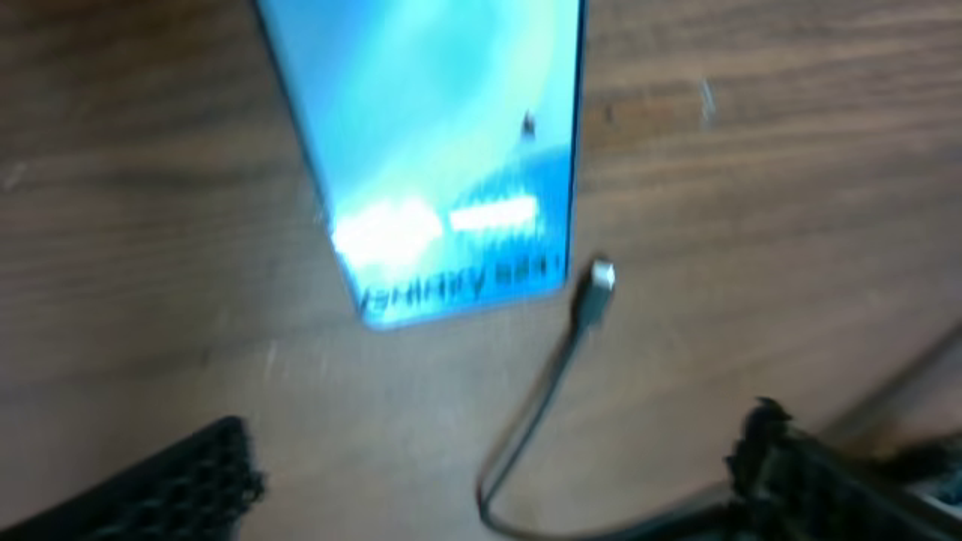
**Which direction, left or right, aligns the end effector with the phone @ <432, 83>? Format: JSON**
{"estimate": "left"}

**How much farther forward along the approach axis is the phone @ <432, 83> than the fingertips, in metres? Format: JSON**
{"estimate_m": 0.056}

